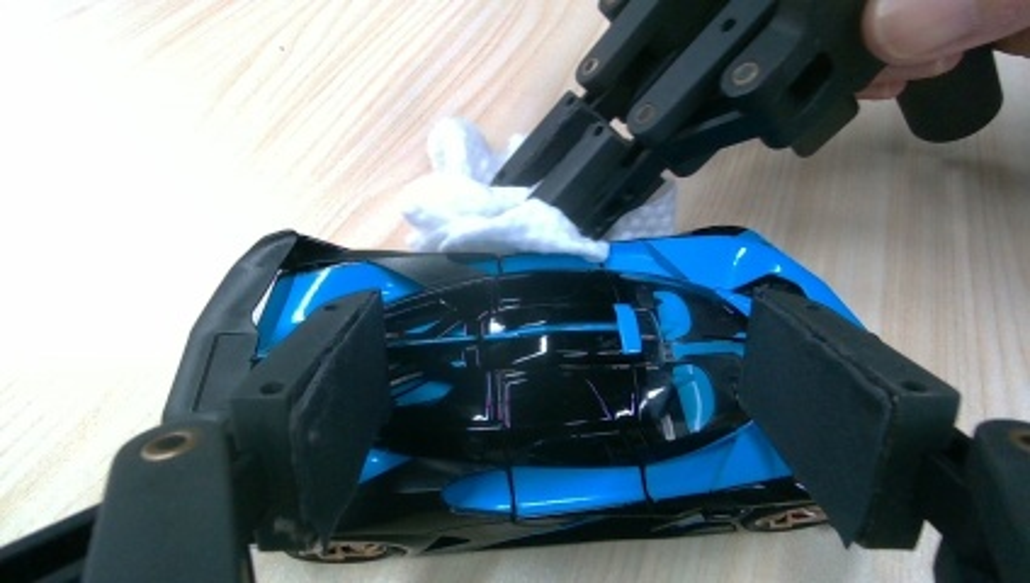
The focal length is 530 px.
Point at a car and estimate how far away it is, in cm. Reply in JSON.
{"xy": [569, 433], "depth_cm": 10.0}
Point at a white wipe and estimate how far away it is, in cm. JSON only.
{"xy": [467, 214], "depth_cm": 11.9}
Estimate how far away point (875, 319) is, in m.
0.142
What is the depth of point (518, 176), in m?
0.138
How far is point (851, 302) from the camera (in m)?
0.146
